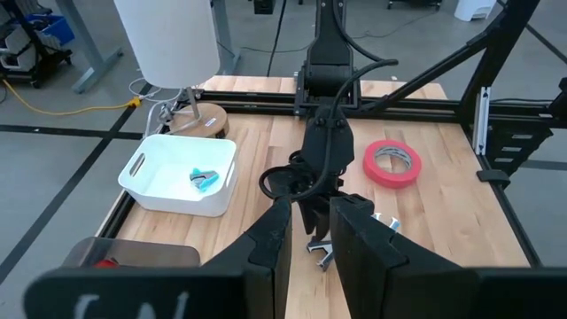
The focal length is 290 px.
I'm about to grab the red tape roll @ [391, 147]. How wide is it?

0.114 m

Depth to the red tape roll @ [391, 147], please.

0.641 m

